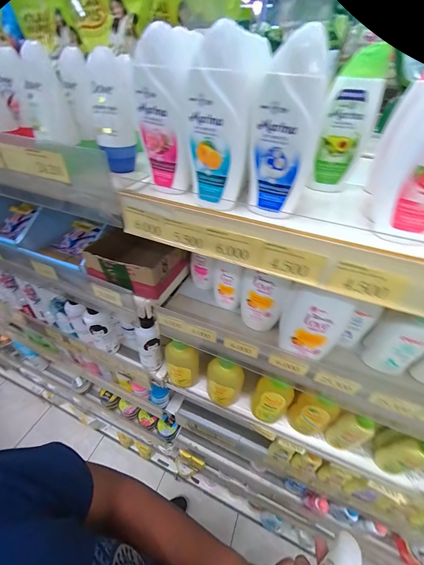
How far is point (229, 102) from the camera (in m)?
0.18
